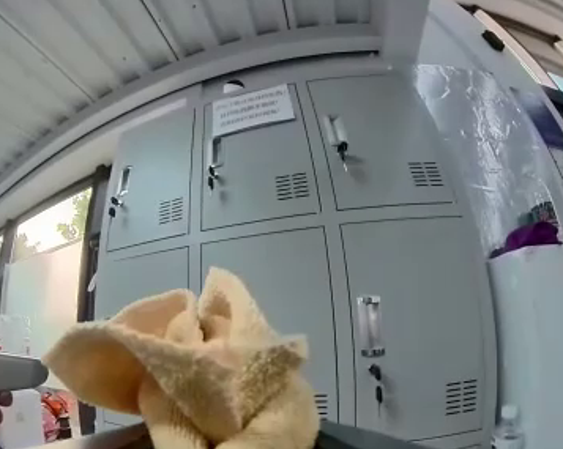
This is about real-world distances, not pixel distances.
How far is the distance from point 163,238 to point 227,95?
46.7 cm

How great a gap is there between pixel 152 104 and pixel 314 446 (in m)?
1.891

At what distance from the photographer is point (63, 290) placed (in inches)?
52.34

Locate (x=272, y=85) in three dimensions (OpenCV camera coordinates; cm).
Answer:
(-1.8, -40.1, 68.5)

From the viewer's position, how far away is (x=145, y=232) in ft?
1.768

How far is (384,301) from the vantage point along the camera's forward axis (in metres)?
0.407

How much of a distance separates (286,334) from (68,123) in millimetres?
2237

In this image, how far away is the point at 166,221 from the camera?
0.542m

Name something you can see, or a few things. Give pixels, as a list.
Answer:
- bunched yellow cloth [197,391]

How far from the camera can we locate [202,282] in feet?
1.516

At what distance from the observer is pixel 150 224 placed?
54.6cm

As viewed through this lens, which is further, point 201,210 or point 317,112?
point 317,112

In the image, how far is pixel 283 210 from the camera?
511 millimetres

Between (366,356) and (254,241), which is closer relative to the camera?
(366,356)

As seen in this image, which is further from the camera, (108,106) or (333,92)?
(108,106)

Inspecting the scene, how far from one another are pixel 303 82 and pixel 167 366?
0.771 meters

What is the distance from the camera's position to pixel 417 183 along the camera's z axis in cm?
50.3

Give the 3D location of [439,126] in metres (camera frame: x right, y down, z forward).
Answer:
(0.388, -0.257, 0.567)
